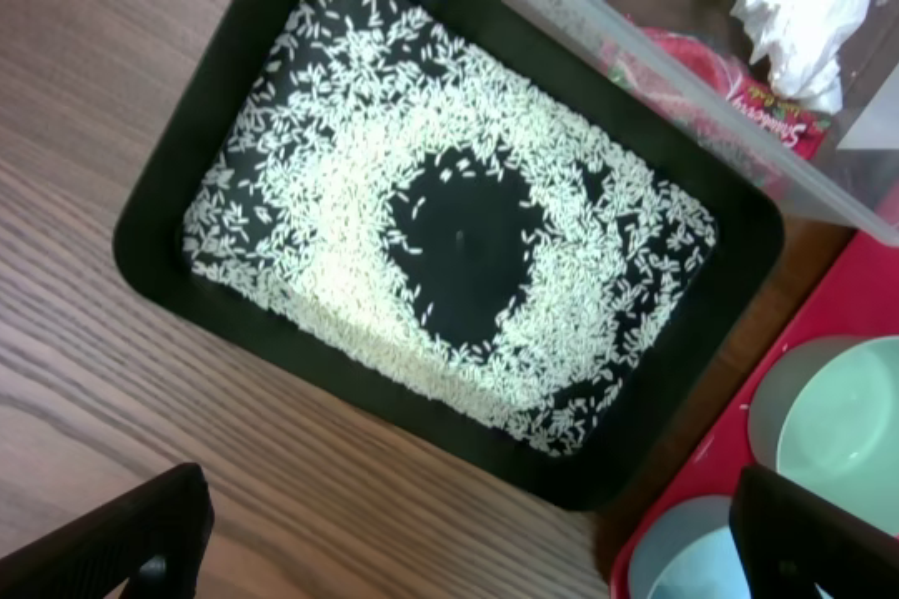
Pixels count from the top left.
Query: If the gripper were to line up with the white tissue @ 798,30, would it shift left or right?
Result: right
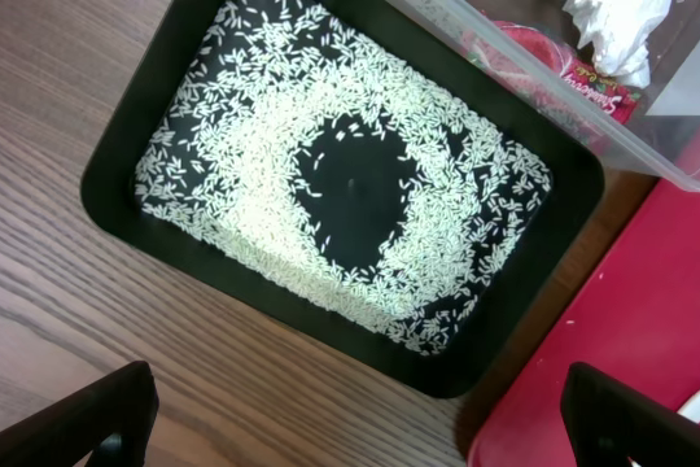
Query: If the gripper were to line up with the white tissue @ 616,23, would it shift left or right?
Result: right
